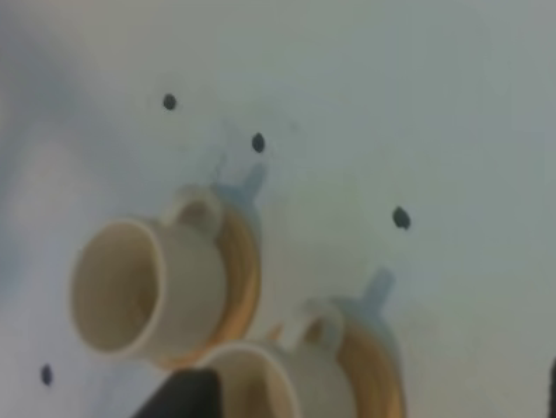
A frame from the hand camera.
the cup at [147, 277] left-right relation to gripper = Left
